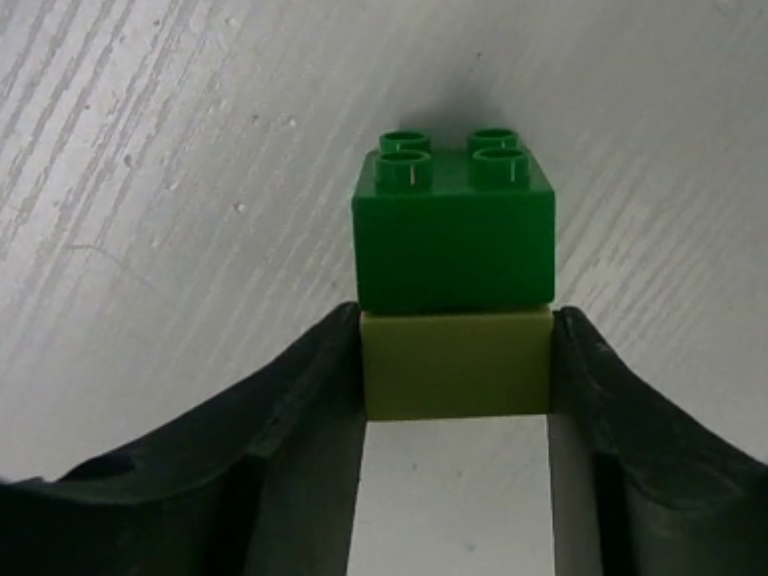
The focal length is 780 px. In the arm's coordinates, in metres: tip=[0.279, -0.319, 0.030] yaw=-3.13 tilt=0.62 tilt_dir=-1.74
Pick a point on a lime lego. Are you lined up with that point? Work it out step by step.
Lime lego: pixel (455, 363)
Where the gripper would land if it went straight down: (454, 324)
Error right in the image ≈ -0.002 m
Error up in the image ≈ 0.003 m
Image right, in the arm's axes = (cos(yaw), sin(yaw)) = (cos(-3.13), sin(-3.13)) = (-1.000, -0.012)
Image up, in the arm's axes = (-sin(yaw), cos(yaw)) = (0.012, -1.000)
Move = error right × image right + error up × image up = -0.002 × (-1.000, -0.012) + 0.003 × (0.012, -1.000) = (0.002, -0.003) m
Goal = tip + move = (0.279, -0.319) + (0.002, -0.003) = (0.281, -0.322) m
Length of the move = √(0.002² + (-0.003)²) = 0.004 m
Lined up (within 0.02 m)? 0.004 < 0.02, so yes
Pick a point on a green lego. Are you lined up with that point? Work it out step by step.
Green lego: pixel (451, 224)
Where the gripper would land if it went straight down: (454, 324)
Error right in the image ≈ -0.002 m
Error up in the image ≈ 0.026 m
Image right, in the arm's axes = (cos(yaw), sin(yaw)) = (cos(-3.13), sin(-3.13)) = (-1.000, -0.012)
Image up, in the arm's axes = (-sin(yaw), cos(yaw)) = (0.012, -1.000)
Move = error right × image right + error up × image up = -0.002 × (-1.000, -0.012) + 0.026 × (0.012, -1.000) = (0.002, -0.026) m
Goal = tip + move = (0.279, -0.319) + (0.002, -0.026) = (0.281, -0.345) m
Length of the move = √(0.002² + (-0.026)²) = 0.026 m
Lined up (within 0.02 m)? 0.026 ≥ 0.02, so no
